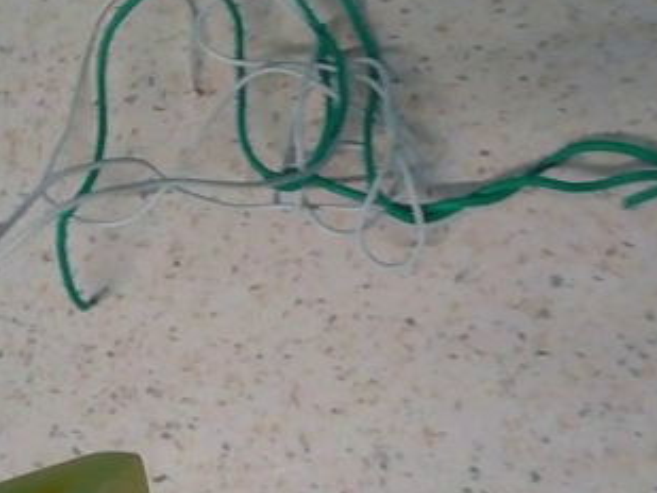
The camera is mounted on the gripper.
From the camera, how far is the spot at (558, 398)? Use millimetres. Tell me briefly.
Answer:
242 millimeters or so.
From where the camera stands, is the spot at (207, 26) or the spot at (498, 328) closer? Answer in a sentence.
Answer:
The spot at (498, 328) is closest.
How much larger is the depth of the spot at (98, 32) than that of the spot at (383, 215)? Use millimetres. Tell me briefly.
Answer:
Roughly 42 millimeters.
How far away from the viewer does the spot at (422, 477) sit? Use millimetres. Tell me briefly.
Answer:
Roughly 257 millimeters.
